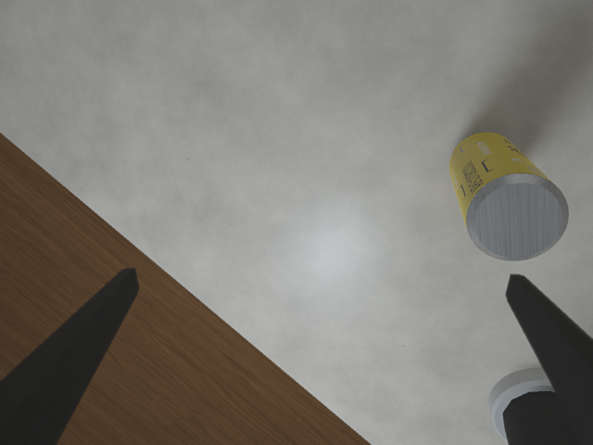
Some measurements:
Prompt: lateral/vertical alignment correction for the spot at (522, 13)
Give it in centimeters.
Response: 14.6 right, 4.7 up

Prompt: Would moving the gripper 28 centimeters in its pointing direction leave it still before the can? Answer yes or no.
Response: no

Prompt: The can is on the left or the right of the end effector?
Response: right

